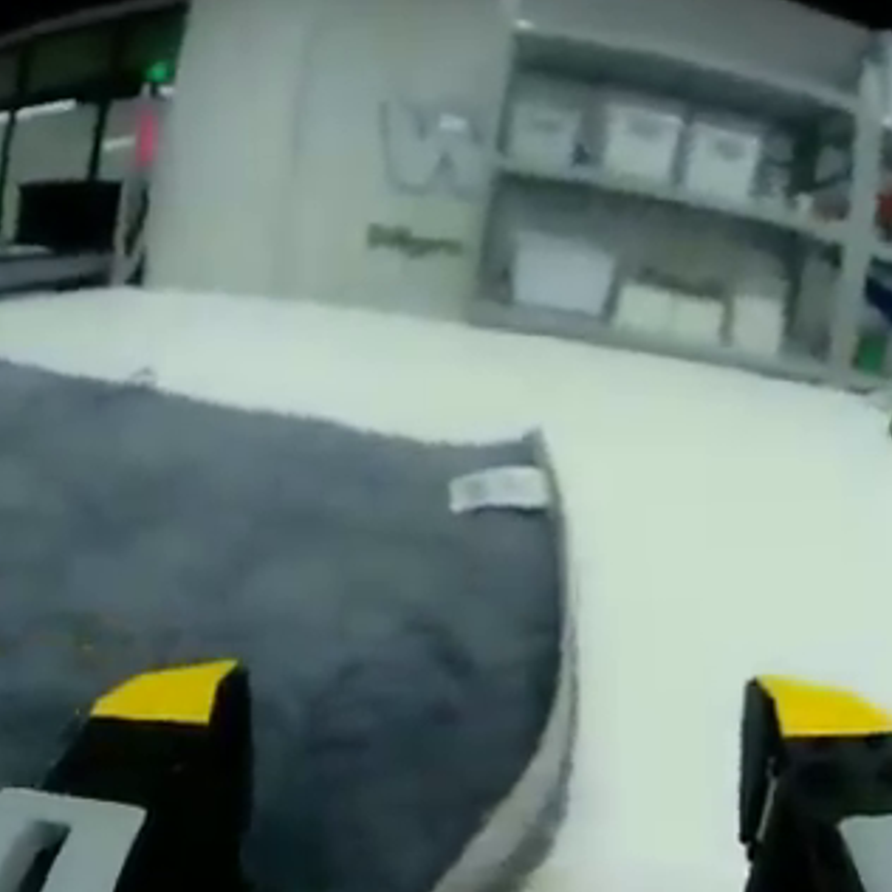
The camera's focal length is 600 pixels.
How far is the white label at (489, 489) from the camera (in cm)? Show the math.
True span ≈ 5.4 cm
Endpoints: (449, 491), (548, 487)
Span in the image = √((548 − 449)² + (491 − 487)²) = 99 px
Depth = focal length × true span / span in the image = 600 × 5.4 / 99 = 32.7 cm
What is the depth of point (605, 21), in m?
2.63
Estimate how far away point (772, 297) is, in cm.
261.6
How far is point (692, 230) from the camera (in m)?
2.90
